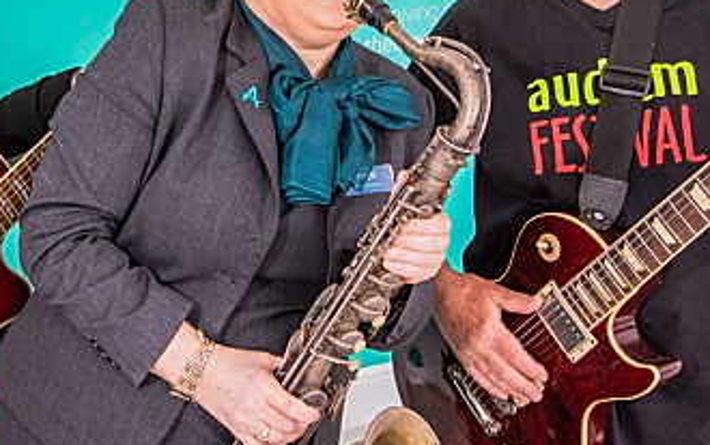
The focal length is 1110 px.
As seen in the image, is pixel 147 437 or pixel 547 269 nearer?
pixel 147 437

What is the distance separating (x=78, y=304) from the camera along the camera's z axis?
1.56 metres

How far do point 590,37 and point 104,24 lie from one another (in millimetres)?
1856

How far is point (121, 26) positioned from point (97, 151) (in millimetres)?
208

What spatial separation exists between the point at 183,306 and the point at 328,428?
44 cm

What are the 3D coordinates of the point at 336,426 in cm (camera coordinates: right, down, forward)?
(-3, 35, 194)

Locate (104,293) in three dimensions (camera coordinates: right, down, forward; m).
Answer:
(-0.35, 0.10, 1.54)

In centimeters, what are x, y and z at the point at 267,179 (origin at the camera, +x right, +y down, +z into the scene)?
(-13, -6, 165)

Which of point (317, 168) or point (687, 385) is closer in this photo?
point (317, 168)

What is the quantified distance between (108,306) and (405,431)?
49 cm

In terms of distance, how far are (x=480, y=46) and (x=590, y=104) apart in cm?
24

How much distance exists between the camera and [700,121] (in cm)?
202

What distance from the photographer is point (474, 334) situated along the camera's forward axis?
211 centimetres

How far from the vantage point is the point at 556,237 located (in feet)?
6.71

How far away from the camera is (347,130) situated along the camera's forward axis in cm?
172

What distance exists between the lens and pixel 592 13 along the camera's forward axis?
6.69 feet

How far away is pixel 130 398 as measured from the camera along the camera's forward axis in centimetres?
162

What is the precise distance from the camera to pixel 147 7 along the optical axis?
5.38 feet

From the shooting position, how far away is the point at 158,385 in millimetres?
1626

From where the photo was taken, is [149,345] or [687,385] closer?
[149,345]

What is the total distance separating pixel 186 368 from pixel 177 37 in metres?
0.49
